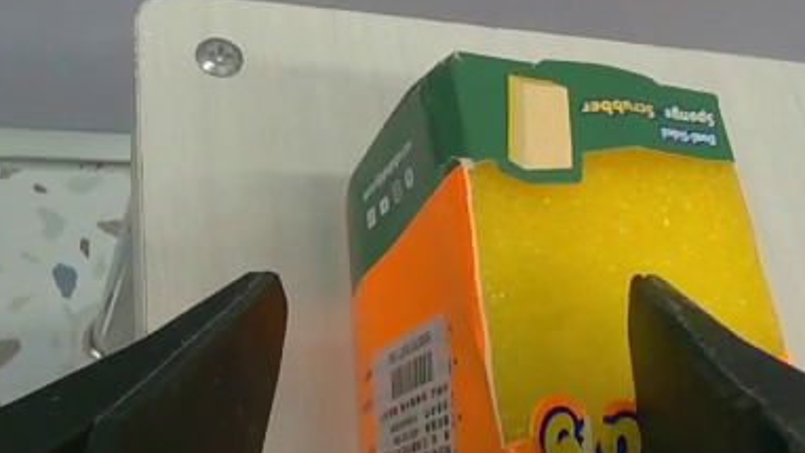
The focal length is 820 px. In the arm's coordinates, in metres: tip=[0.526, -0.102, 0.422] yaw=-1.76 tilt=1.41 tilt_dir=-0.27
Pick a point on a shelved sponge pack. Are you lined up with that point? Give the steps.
Shelved sponge pack: at (515, 188)
Spot straight below the gripper: (452, 287)
Offset right in the image ≈ 0.007 m
Offset up in the image ≈ 0.017 m
Image right, in the arm's axes = (cos(yaw), sin(yaw)) = (cos(-1.76), sin(-1.76)) = (-0.188, -0.982)
Image up, in the arm's axes = (-sin(yaw), cos(yaw)) = (0.982, -0.188)
Move = offset right · image right + offset up · image up = 0.007 · (-0.188, -0.982) + 0.017 · (0.982, -0.188) = (0.015, -0.010) m
Goal = tip + move = (0.526, -0.102) + (0.015, -0.010) = (0.541, -0.112) m
Distance to move = √(0.015² + (-0.010)²) = 0.018 m
Lined up (within 0.02 m)? 0.018 < 0.02, so yes
